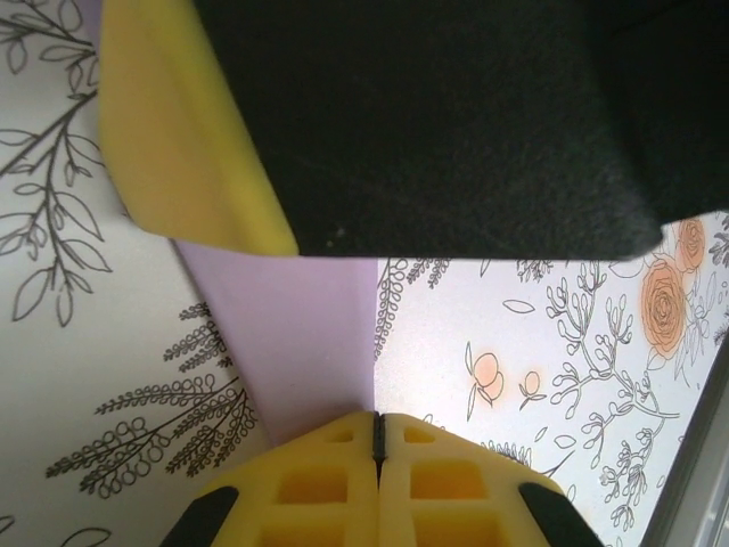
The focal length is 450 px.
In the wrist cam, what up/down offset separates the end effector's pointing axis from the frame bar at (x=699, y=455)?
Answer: Down by 0.102 m.
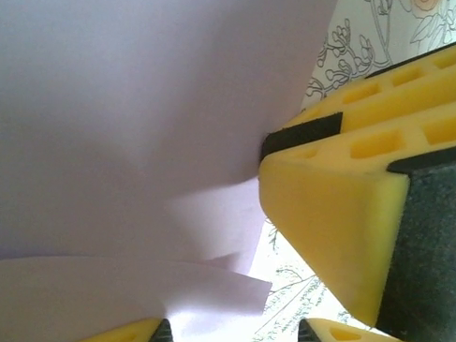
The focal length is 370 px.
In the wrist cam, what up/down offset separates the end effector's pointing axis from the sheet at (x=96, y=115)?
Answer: Up by 0.056 m.
